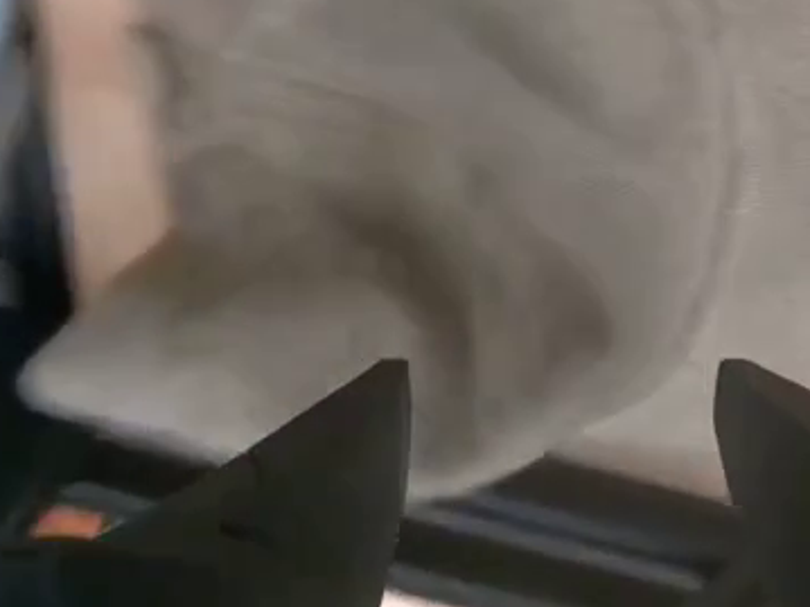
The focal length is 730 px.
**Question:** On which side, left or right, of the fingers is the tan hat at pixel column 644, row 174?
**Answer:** Right

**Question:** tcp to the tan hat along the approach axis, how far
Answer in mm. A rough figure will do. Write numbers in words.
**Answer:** Fifty-five millimetres

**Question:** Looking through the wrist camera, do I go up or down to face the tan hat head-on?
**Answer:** Up

